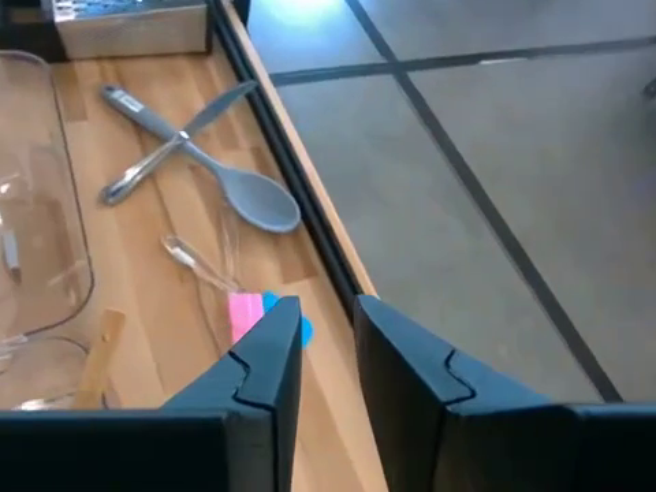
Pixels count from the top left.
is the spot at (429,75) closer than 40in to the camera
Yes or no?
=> No
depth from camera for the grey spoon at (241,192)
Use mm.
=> 461mm
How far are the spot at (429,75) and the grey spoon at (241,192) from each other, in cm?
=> 184cm
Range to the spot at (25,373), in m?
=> 0.34m
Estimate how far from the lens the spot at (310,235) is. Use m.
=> 0.48m
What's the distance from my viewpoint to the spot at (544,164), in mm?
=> 2002mm
